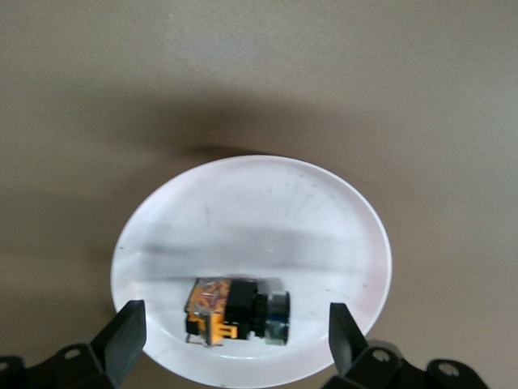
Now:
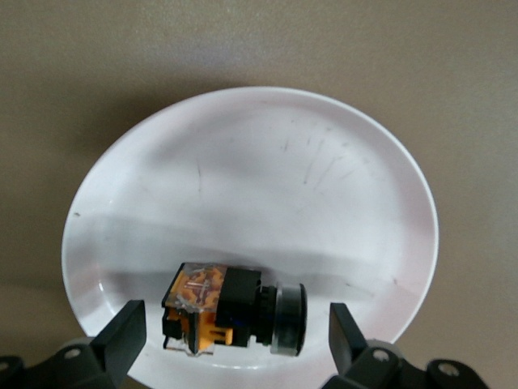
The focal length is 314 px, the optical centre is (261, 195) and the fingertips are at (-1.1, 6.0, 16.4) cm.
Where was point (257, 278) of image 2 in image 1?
[254, 288]
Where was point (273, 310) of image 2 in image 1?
[265, 312]
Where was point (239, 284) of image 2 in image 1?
[240, 293]
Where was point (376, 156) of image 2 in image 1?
[339, 193]
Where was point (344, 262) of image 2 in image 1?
[322, 272]
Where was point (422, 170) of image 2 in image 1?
[372, 205]
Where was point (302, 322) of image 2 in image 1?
[286, 320]
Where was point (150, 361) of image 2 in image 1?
[177, 355]
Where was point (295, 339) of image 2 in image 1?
[281, 332]
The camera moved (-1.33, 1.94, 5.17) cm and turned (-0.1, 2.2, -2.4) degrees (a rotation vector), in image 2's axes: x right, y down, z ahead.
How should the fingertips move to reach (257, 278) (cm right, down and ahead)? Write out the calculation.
Match in image 1: (254, 288)
Lens distortion: small
Without the rotation = (254, 288) rotated by (0.1, -2.2, 2.4) degrees = (238, 287)
Disparity in x = 238 - 257 = -19 px
Pixels from centre = 238 - 261 = -23 px
Depth = (focal length · move right - pixels from centre · move ahead) / disparity = (314 · (-1.33) - (-23) · 5.17) / (-19) = (-417.62 - (-118.91)) / (-19) = -298.71 / (-19) = 15.7 cm
Right of the camera = (x - centre x) · depth / focal length = (257 - 261) · 15.7 / 314 = -0.2 cm
Down from the camera = (y - centre y) · depth / focal length = (278 - 195) · 15.7 / 314 = 4.1 cm
Offset = (right, down, depth) - fingertips = (-0.2, 4.1, 15.7) - (-1.1, 6.0, 16.4) = (0.9, -1.9, -0.7) cm
Between the fingers? no
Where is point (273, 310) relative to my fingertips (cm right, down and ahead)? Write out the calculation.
Match in image 1: (265, 312)
Lens distortion: small
Without the rotation = (265, 312) rotated by (0.1, -2.2, 2.4) degrees = (248, 311)
Disparity in x = 248 - 273 = -25 px
Pixels from centre = 248 - 261 = -13 px
Depth = (focal length · move right - pixels from centre · move ahead) / disparity = (314 · (-1.33) - (-13) · 5.17) / (-25) = (-417.62 - (-67.21)) / (-25) = -350.41 / (-25) = 14.0 cm
Right of the camera = (x - centre x) · depth / focal length = (273 - 261) · 14.0 / 314 = 0.5 cm
Down from the camera = (y - centre y) · depth / focal length = (310 - 195) · 14.0 / 314 = 5.1 cm
Offset = (right, down, depth) - fingertips = (0.5, 5.1, 14.0) - (-1.1, 6.0, 16.4) = (1.6, -0.9, -2.4) cm
Between the fingers? maybe
